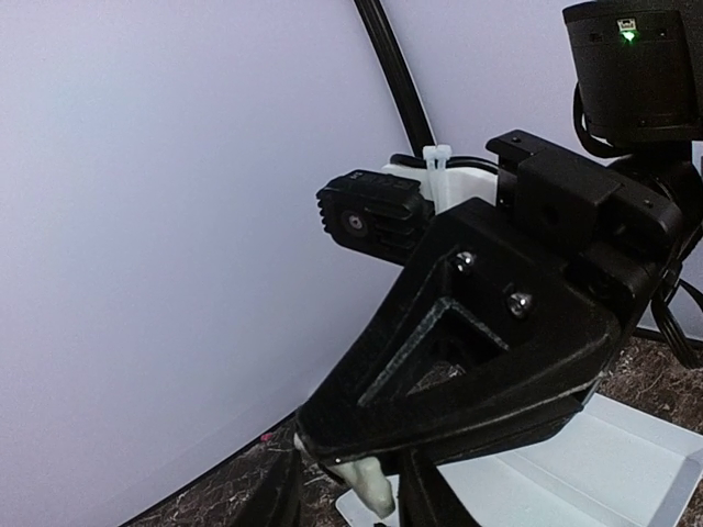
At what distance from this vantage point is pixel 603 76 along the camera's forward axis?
0.107m

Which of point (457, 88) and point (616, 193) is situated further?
point (457, 88)

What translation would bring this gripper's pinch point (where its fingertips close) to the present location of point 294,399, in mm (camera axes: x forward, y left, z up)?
(468, 76, -155)

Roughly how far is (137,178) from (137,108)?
90 millimetres

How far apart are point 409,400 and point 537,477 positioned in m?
0.318

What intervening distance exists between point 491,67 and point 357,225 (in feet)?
1.426

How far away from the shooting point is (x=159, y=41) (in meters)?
0.392

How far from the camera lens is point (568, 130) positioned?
41.3 centimetres

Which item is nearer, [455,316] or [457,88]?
[455,316]

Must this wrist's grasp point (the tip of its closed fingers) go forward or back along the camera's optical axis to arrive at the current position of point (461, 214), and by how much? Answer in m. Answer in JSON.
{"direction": "forward", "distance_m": 0.020}

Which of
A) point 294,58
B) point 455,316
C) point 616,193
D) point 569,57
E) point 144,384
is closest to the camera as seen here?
point 616,193

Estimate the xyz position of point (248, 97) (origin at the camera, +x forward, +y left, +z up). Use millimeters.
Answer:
(470, 128, 229)

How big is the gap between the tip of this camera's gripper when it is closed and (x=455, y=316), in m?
0.055

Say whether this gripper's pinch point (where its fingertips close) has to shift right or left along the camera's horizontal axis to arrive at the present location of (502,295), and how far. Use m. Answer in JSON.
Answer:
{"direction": "right", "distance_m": 0.040}

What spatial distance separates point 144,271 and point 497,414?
1.471 feet

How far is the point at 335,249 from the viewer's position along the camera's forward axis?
571 millimetres

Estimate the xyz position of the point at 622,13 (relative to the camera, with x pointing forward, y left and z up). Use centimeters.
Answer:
(8.7, -10.0, 8.9)

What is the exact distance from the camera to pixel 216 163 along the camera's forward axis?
46.0cm

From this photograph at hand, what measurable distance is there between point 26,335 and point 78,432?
14.7cm

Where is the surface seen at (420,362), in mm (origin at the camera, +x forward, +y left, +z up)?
(113, -24, -30)

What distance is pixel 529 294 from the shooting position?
0.294 feet

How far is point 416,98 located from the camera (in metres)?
0.592

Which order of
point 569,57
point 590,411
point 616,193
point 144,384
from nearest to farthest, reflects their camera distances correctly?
point 616,193, point 590,411, point 569,57, point 144,384

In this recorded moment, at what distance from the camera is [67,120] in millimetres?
348

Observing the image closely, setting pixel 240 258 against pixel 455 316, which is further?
pixel 240 258

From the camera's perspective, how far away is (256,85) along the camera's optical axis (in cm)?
47.4

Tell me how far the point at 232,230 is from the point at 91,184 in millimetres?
195
